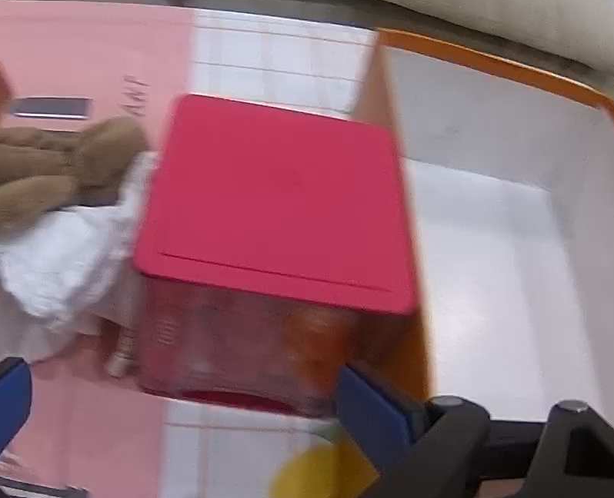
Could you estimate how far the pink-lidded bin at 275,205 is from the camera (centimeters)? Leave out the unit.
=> 25.8
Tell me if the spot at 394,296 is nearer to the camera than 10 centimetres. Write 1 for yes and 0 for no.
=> 0
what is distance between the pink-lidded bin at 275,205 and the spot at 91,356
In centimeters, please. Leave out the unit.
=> 14.8
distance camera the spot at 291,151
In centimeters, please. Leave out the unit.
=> 28.1
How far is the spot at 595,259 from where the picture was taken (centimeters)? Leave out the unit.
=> 42.5
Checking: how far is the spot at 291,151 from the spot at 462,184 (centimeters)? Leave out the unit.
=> 24.6
